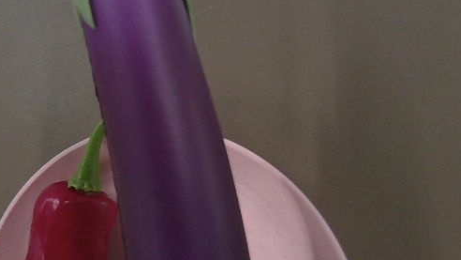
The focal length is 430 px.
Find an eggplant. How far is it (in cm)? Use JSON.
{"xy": [184, 237], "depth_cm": 10.0}
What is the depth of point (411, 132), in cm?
21.7
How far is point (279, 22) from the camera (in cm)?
24.6
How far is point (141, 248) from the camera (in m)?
0.105
